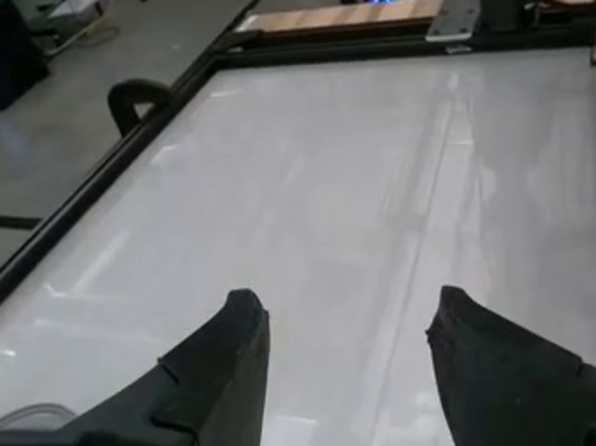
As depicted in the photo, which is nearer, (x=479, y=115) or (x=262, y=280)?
(x=262, y=280)

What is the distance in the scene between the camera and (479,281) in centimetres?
38.2

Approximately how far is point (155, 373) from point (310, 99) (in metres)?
0.596

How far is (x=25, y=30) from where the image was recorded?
3522 millimetres

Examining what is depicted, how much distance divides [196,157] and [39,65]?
3541 mm

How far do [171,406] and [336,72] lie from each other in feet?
2.149

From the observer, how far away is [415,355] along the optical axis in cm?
34.8

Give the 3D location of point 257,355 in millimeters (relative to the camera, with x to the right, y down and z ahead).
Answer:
(-6, 20, 87)

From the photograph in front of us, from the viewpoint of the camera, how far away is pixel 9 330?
451mm

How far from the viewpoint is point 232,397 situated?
7.2cm

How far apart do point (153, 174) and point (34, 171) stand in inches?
90.33

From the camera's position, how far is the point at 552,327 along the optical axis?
0.340m

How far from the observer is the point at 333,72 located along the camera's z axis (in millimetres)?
686

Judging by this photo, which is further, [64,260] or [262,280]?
[64,260]

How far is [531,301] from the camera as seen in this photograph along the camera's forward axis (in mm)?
359

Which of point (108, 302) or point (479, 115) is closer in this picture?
point (108, 302)

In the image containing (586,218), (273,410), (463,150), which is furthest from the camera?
(463,150)

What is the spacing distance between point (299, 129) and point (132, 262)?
224 mm

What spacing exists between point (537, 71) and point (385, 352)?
0.374 metres

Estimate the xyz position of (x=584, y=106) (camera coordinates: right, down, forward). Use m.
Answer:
(0.257, -0.105, 0.509)

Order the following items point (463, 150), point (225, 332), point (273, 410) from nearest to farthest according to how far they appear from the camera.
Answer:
point (225, 332) → point (273, 410) → point (463, 150)

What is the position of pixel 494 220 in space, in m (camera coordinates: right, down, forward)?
(0.146, -0.002, 0.424)

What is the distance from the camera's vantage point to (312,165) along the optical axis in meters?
0.537
